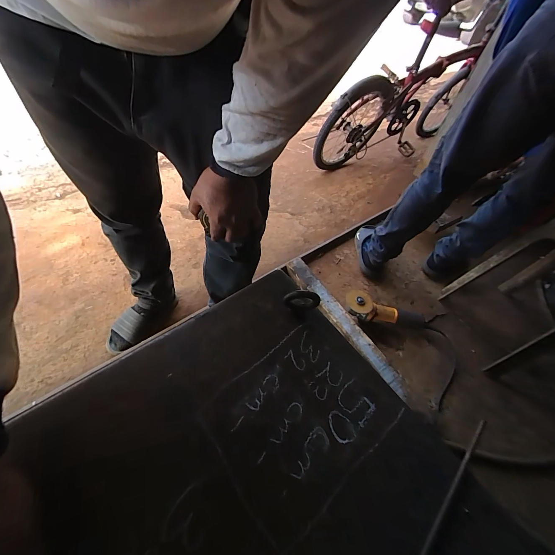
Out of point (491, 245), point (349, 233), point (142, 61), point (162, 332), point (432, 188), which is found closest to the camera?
point (142, 61)

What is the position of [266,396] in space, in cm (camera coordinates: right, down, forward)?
(-1.1, 11.5, 26.1)

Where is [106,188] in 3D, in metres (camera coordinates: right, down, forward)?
(-0.314, -0.164, 0.495)

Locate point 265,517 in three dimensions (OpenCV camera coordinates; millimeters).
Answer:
(-10, 191, 215)

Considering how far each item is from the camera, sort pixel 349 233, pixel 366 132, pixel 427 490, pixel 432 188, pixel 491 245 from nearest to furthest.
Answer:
pixel 427 490
pixel 432 188
pixel 491 245
pixel 349 233
pixel 366 132

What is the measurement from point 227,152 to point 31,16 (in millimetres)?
264

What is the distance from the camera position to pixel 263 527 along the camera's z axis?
0.21 m

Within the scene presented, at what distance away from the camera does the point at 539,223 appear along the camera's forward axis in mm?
759

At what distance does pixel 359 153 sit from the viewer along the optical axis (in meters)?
1.53

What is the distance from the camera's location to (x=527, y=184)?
0.71 m

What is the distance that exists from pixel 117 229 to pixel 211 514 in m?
0.56

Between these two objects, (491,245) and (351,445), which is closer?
(351,445)

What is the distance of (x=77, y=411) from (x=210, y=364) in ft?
0.37

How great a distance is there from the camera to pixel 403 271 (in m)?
1.14

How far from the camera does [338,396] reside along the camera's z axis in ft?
0.90

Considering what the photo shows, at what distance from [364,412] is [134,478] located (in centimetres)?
20.8

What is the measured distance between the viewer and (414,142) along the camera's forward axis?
197.9 cm

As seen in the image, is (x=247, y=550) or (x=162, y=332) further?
(x=162, y=332)

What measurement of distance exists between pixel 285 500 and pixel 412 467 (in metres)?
0.12

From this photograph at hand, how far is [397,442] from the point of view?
0.26 m

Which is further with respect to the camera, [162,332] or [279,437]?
[162,332]

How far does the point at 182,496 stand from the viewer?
0.21 m

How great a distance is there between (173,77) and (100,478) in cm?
47.2
